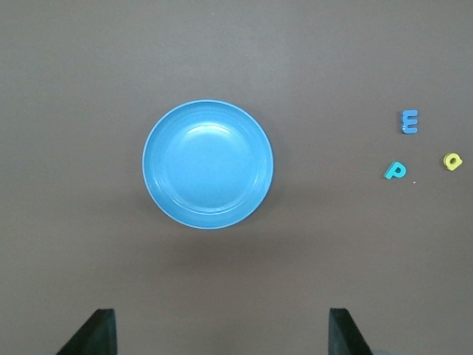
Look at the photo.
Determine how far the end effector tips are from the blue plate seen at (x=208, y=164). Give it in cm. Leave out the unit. 41.5
